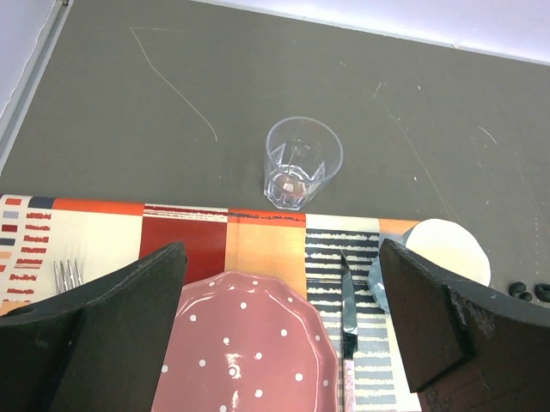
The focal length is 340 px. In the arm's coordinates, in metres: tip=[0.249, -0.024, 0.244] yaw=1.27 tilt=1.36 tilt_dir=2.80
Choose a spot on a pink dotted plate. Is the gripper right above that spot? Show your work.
Pink dotted plate: at (251, 349)
Going straight down, the gripper lands at: (242, 324)
Error right in the image ≈ 0.011 m
Error up in the image ≈ -0.024 m
Image right, in the arm's axes = (cos(yaw), sin(yaw)) = (cos(1.27), sin(1.27)) = (0.296, 0.955)
Image up, in the arm's axes = (-sin(yaw), cos(yaw)) = (-0.955, 0.296)
Move = error right × image right + error up × image up = 0.011 × (0.296, 0.955) + (-0.024) × (-0.955, 0.296) = (0.026, 0.003) m
Goal = tip + move = (0.249, -0.024) + (0.026, 0.003) = (0.275, -0.021) m
Distance to move = √(0.026² + 0.003²) = 0.026 m
Lined up (within 0.02 m)? 0.026 ≥ 0.02, so no
